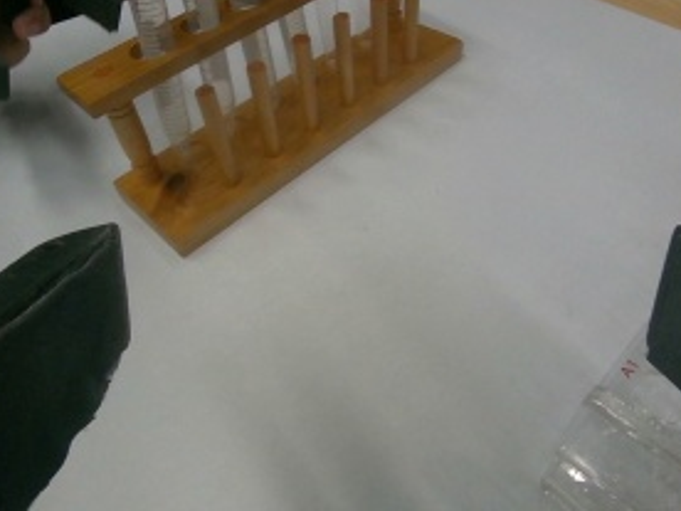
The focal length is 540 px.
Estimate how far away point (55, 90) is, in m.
0.41
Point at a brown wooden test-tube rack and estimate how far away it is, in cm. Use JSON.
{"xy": [193, 191], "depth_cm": 29.2}
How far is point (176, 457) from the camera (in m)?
0.21
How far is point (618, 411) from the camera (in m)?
0.14
